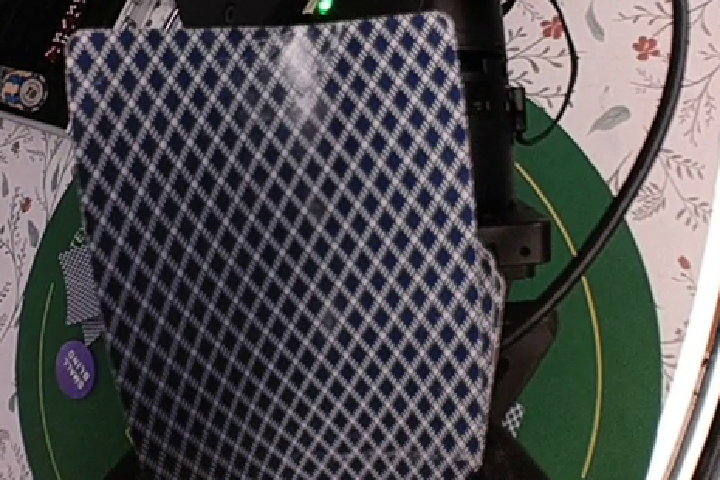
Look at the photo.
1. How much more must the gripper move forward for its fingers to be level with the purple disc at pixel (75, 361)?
Around 8.0 in forward.
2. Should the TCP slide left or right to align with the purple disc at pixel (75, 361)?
Left, no doubt.
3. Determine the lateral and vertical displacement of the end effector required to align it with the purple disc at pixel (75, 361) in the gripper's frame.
Go 7.8 in left and 8.1 in down.
